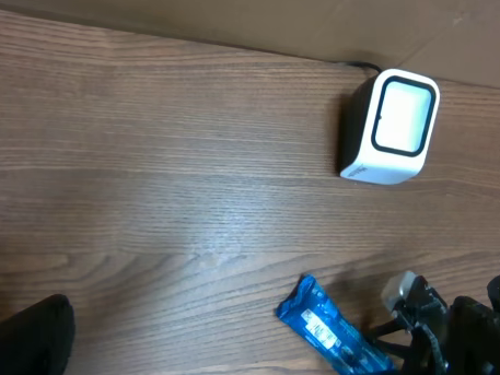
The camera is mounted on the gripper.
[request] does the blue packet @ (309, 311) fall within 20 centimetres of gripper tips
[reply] no
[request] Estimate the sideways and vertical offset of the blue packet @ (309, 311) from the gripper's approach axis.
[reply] right by 6.1 centimetres, then down by 23.2 centimetres
